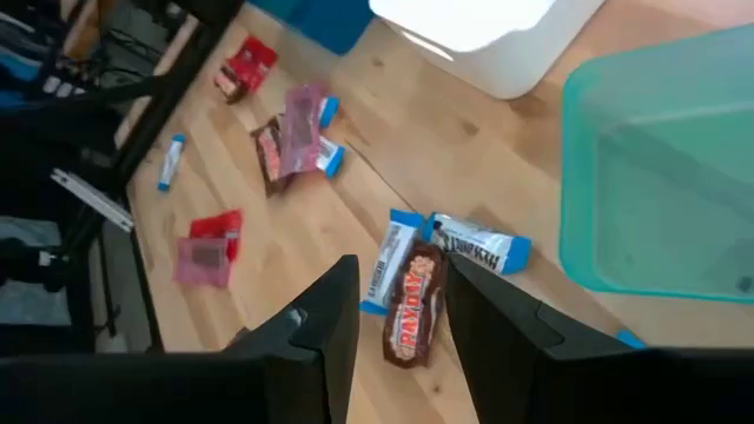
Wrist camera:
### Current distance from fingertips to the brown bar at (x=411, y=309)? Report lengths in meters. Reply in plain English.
It measures 0.177 m.

